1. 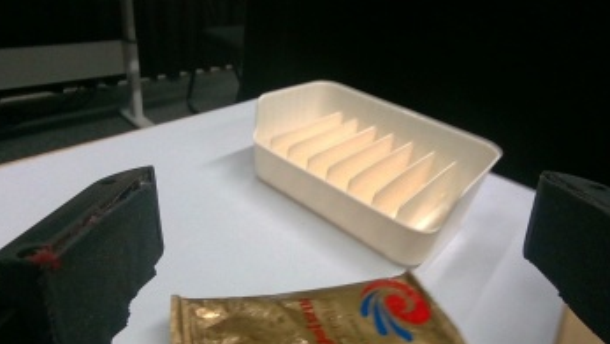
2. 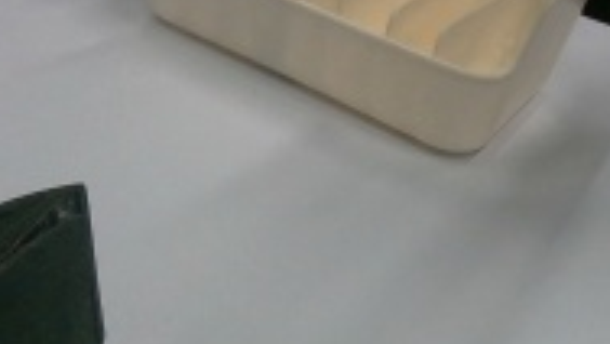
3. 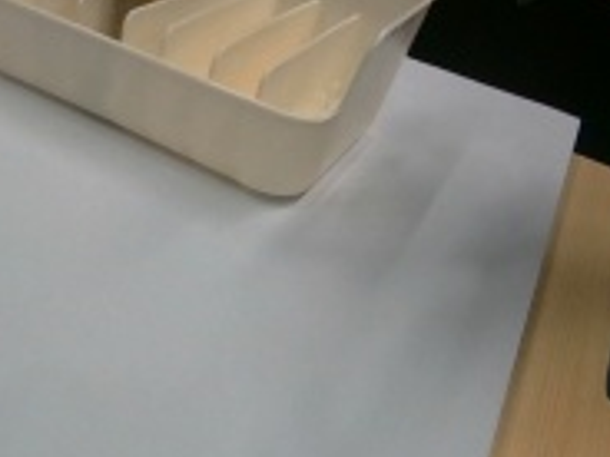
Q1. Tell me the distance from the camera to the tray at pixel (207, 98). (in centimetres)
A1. 32.9

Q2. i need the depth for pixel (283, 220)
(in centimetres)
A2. 34.4

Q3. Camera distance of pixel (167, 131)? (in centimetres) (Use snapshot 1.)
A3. 51.7

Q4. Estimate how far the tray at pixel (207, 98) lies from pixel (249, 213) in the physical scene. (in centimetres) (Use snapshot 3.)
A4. 5.8

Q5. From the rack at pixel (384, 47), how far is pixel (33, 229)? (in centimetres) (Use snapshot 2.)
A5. 26.1

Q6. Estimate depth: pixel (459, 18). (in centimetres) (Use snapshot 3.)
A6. 79.2

